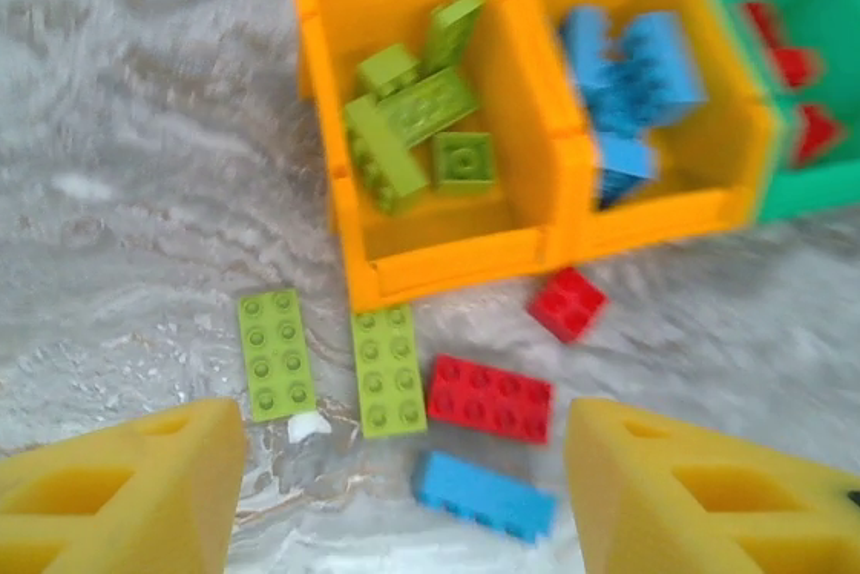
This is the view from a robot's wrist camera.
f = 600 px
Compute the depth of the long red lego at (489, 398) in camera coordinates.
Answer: I'd estimate 30.6 cm.
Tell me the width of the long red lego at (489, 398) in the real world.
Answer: Something like 3.2 cm.
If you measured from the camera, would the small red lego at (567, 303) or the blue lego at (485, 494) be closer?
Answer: The blue lego is nearer.
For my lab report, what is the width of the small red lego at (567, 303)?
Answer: 3.3 cm wide.
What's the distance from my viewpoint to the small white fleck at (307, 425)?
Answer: Around 30.6 cm.
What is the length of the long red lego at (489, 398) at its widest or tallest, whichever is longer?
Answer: 6.6 cm, roughly.
